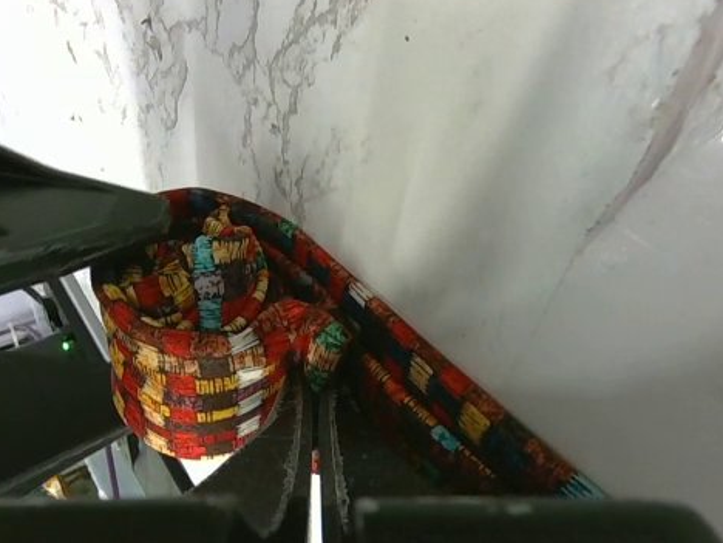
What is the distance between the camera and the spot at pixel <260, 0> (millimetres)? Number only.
128
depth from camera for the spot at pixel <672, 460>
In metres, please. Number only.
0.083
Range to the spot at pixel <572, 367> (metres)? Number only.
0.093
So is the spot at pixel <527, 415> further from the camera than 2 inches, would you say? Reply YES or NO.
YES
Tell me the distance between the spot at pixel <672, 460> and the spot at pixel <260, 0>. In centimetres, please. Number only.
11.4
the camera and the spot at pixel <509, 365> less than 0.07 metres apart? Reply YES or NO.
NO
